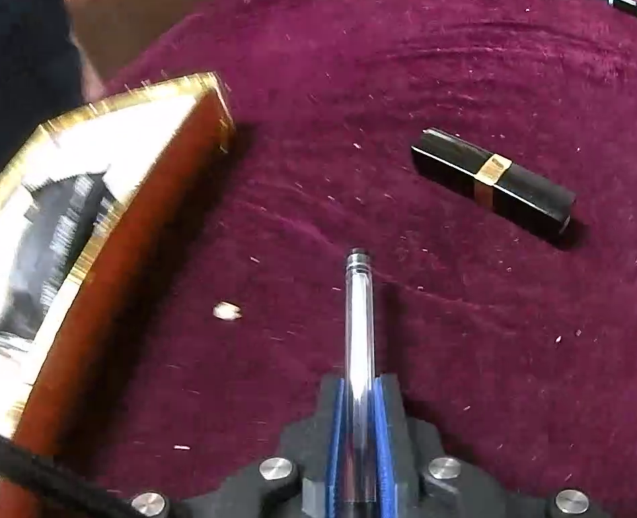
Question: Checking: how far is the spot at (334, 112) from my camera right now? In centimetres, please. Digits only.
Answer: 23.2

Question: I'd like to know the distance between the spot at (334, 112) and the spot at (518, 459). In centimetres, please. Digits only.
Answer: 20.1

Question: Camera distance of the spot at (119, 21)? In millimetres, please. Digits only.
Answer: 1050

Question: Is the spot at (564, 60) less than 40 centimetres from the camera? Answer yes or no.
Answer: Yes

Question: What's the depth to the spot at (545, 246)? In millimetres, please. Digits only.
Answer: 141

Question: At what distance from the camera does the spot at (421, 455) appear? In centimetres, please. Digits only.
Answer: 8.3

